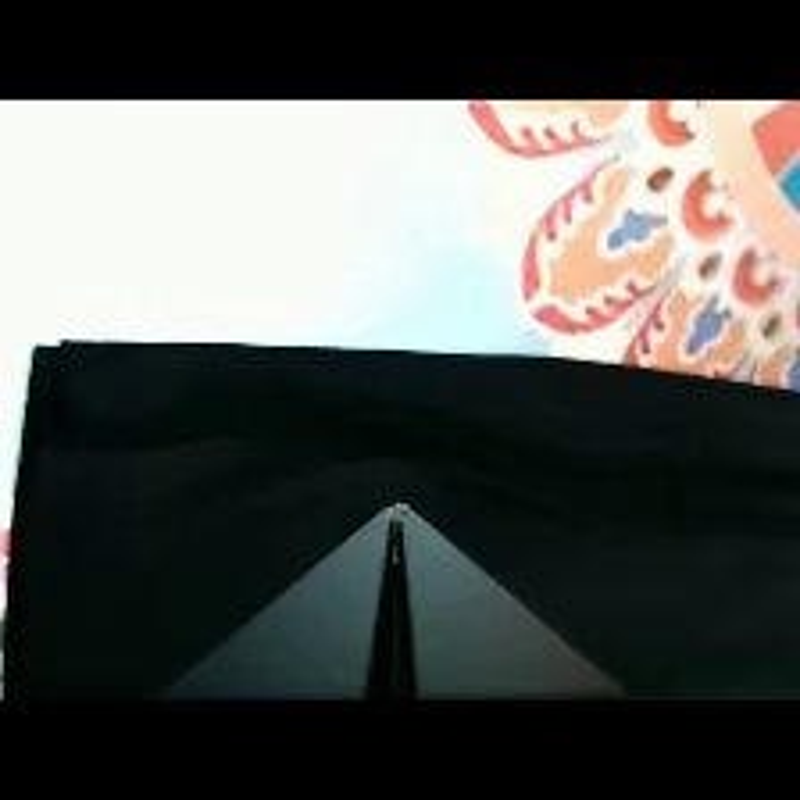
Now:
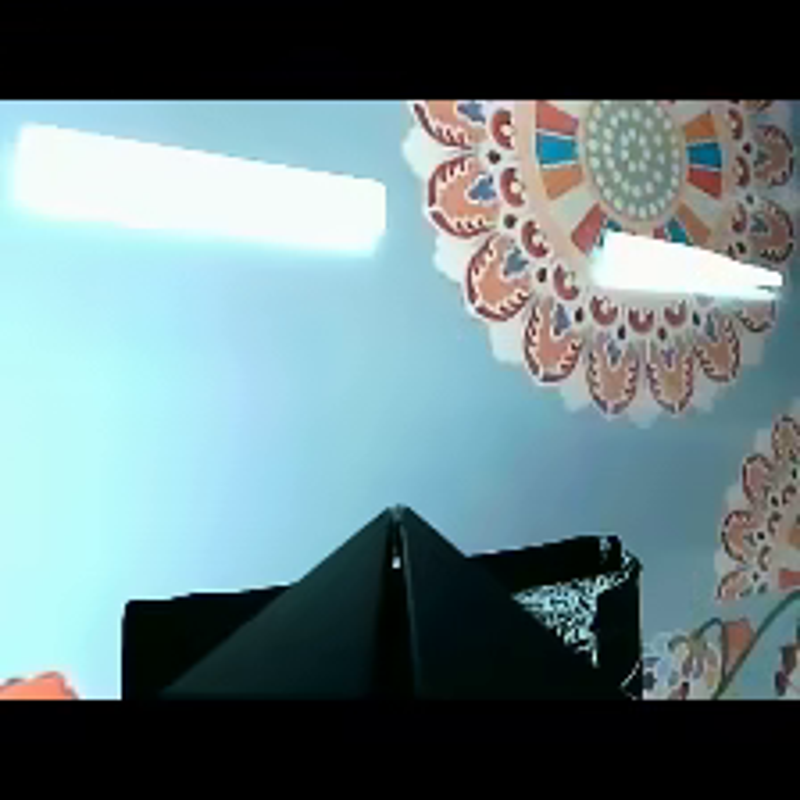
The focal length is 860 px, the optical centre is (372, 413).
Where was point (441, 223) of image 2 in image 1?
out of view
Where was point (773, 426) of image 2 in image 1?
out of view
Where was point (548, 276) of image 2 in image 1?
out of view
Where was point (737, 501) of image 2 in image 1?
out of view
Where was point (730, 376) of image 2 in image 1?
out of view
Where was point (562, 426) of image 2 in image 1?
out of view
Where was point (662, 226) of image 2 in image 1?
out of view
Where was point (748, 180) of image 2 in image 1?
out of view
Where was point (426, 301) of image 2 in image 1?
out of view
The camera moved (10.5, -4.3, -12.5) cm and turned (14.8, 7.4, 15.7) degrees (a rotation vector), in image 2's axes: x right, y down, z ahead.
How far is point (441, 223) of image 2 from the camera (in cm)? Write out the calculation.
In image 1: out of view, so can't triangulate
Depth ≈ 48.6 cm
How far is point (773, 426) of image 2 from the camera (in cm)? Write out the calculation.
In image 1: out of view, so can't triangulate
Depth ≈ 64.0 cm
